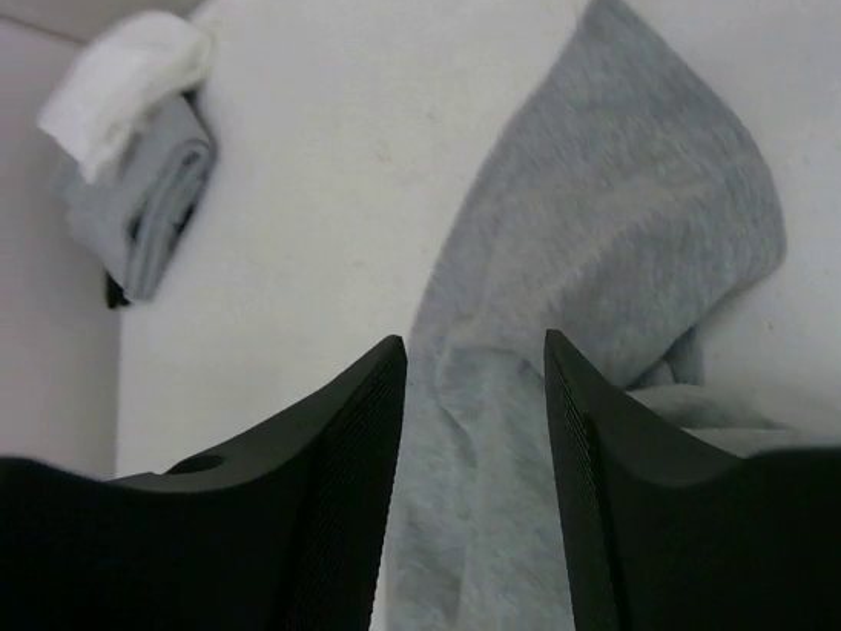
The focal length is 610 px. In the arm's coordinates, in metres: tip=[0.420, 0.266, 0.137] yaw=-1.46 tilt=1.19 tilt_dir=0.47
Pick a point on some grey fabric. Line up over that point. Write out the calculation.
Grey fabric: at (622, 209)
Where the gripper would land: (657, 355)
Error right in the image ≈ -0.011 m
Error up in the image ≈ 0.058 m
Image right, in the arm's axes = (cos(yaw), sin(yaw)) = (cos(-1.46), sin(-1.46)) = (0.111, -0.994)
Image up, in the arm's axes = (-sin(yaw), cos(yaw)) = (0.994, 0.111)
Move = error right * image right + error up * image up = -0.011 * (0.111, -0.994) + 0.058 * (0.994, 0.111) = (0.056, 0.017) m
Goal = tip + move = (0.420, 0.266) + (0.056, 0.017) = (0.476, 0.283) m
Distance to move = sqrt(0.056^2 + 0.017^2) = 0.059 m
Lined up before the move (within 0.02 m)? 0.059 >= 0.02, so no
